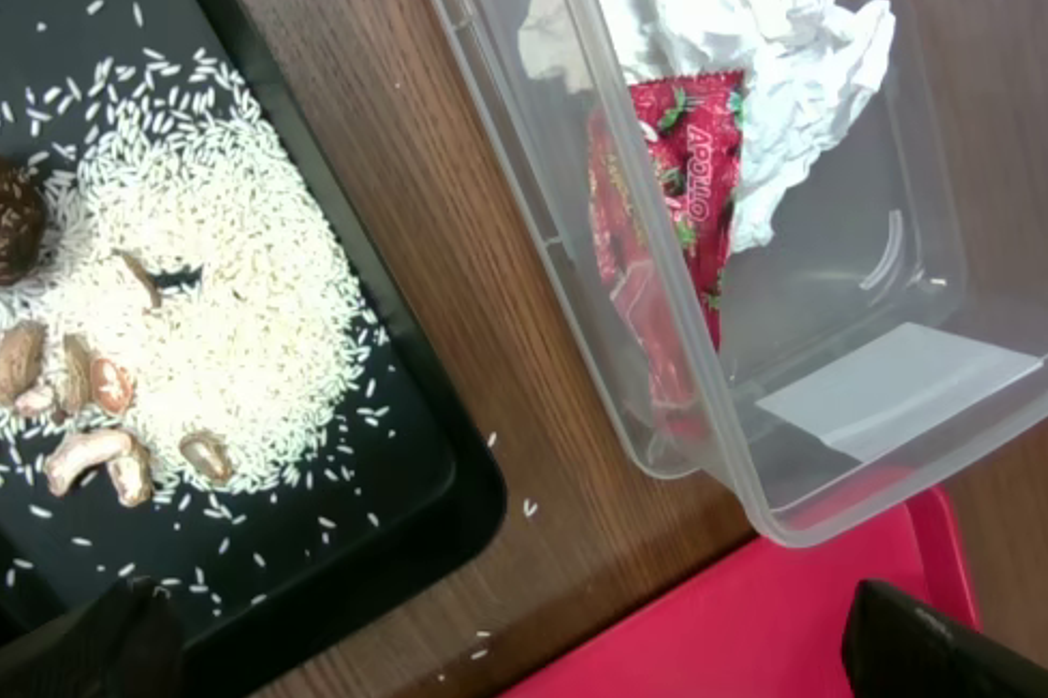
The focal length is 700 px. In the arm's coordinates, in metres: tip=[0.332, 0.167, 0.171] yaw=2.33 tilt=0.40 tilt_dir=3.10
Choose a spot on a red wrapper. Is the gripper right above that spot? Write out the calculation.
Red wrapper: at (686, 106)
Spot straight below the gripper: (374, 375)
Error right in the picture ≈ 0.111 m
Error up in the picture ≈ 0.100 m
Picture right, in the arm's axes = (cos(yaw), sin(yaw)) = (cos(2.33), sin(2.33)) = (-0.688, 0.725)
Picture up, in the arm's axes = (-sin(yaw), cos(yaw)) = (-0.725, -0.688)
Move = error right · picture right + error up · picture up = 0.111 · (-0.688, 0.725) + 0.100 · (-0.725, -0.688) = (-0.149, 0.012) m
Target = tip + move = (0.332, 0.167) + (-0.149, 0.012) = (0.183, 0.179) m
Distance to move = √((-0.149)² + 0.012²) = 0.149 m
Lined up (within 0.02 m)? 0.149 ≥ 0.02, so no
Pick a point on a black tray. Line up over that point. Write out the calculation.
Black tray: at (428, 482)
Spot straight below the gripper: (374, 375)
Error right in the picture ≈ 0.021 m
Error up in the picture ≈ -0.045 m
Picture right, in the arm's axes = (cos(yaw), sin(yaw)) = (cos(2.33), sin(2.33)) = (-0.688, 0.725)
Picture up, in the arm's axes = (-sin(yaw), cos(yaw)) = (-0.725, -0.688)
Move = error right · picture right + error up · picture up = 0.021 · (-0.688, 0.725) + (-0.045) · (-0.725, -0.688) = (0.018, 0.046) m
Target = tip + move = (0.332, 0.167) + (0.018, 0.046) = (0.350, 0.213) m
Distance to move = √(0.018² + 0.046²) = 0.049 m
Already lined up (within 0.02 m)? 0.049 ≥ 0.02, so no
